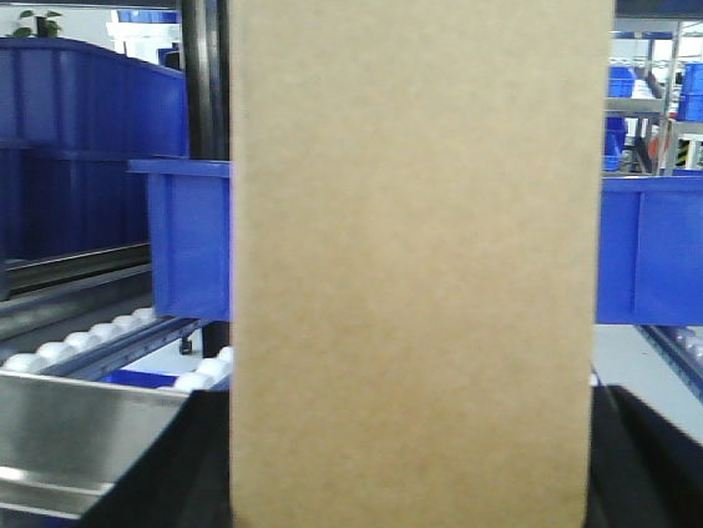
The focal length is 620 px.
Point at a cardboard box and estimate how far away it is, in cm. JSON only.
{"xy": [411, 267], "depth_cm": 7.9}
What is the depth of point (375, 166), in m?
0.08
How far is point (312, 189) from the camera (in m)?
0.08
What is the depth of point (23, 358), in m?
0.50
